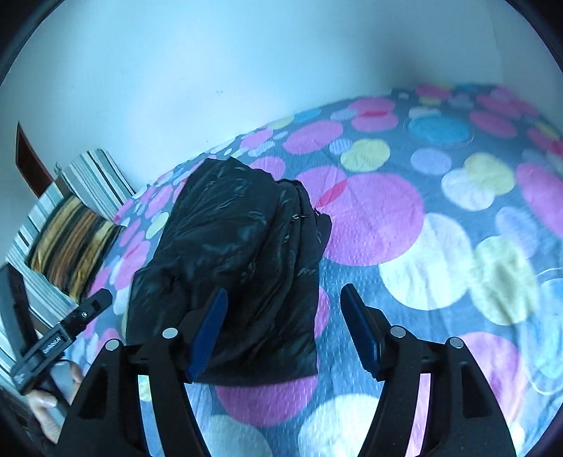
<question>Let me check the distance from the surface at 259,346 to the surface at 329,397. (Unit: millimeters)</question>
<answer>81 millimeters.</answer>
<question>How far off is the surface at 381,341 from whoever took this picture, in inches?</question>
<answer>2.7 inches.</answer>
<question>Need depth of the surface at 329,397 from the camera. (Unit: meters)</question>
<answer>0.149 meters.</answer>
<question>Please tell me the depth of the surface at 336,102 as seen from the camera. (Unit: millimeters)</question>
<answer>592 millimeters.</answer>
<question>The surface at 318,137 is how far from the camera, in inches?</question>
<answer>18.5 inches.</answer>
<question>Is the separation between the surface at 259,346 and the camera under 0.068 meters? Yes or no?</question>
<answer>No.</answer>
